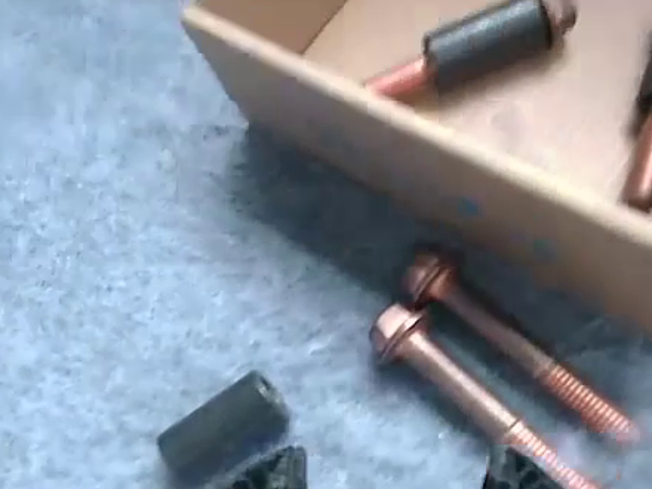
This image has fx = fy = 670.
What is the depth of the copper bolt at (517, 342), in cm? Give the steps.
True size ≈ 7.1 cm
Edge pixels: (409, 267), (635, 424)
Size in the image = √((635 - 409)² + (424 - 267)²) = 275 px
Distance = focal length · true size / size in the image = 670 · 7.1 / 275 = 17.3 cm
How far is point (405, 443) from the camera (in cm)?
18.2
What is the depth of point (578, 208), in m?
0.139
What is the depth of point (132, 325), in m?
0.212
